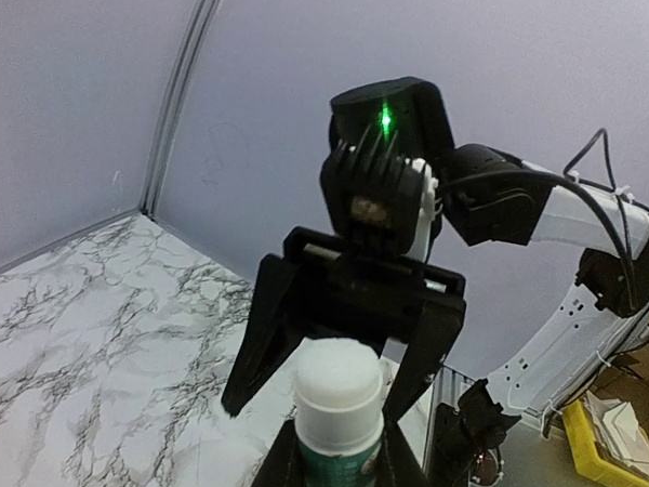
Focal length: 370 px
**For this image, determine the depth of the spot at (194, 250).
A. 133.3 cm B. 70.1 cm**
B. 70.1 cm

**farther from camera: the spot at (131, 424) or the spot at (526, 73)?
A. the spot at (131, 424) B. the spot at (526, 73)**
B. the spot at (526, 73)

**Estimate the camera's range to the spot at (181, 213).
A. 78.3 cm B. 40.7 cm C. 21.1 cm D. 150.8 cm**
A. 78.3 cm

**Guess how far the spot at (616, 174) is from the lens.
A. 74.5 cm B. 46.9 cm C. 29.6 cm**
B. 46.9 cm

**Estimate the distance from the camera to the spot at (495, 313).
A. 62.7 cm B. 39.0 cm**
A. 62.7 cm

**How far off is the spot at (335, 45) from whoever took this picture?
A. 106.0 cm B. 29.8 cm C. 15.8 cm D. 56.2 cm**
D. 56.2 cm

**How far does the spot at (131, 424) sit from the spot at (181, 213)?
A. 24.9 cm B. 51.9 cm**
B. 51.9 cm

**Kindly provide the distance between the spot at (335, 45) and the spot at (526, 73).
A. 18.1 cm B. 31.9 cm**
B. 31.9 cm

